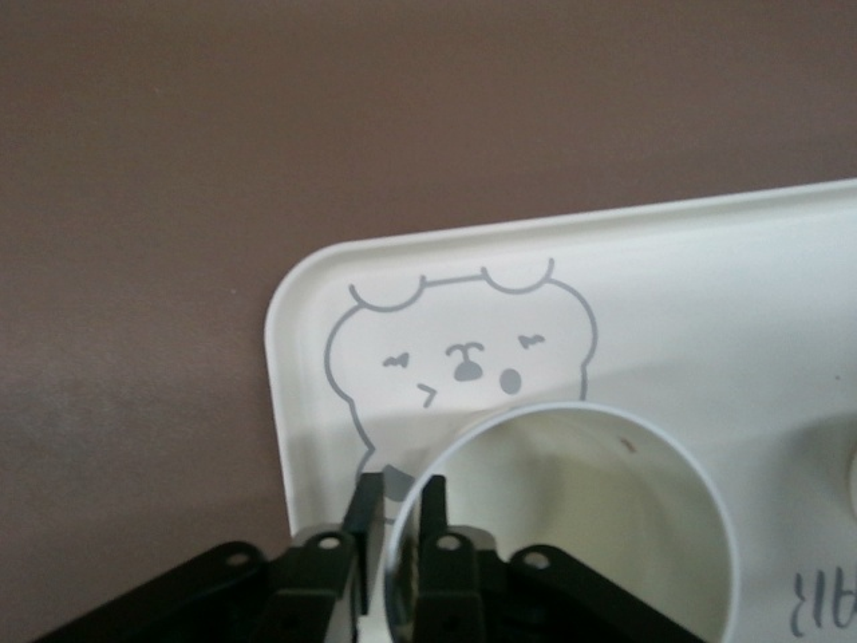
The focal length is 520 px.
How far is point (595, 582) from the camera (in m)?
0.105
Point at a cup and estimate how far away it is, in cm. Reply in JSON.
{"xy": [584, 478], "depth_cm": 18.4}
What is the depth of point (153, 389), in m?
0.189
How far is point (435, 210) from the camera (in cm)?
20.0
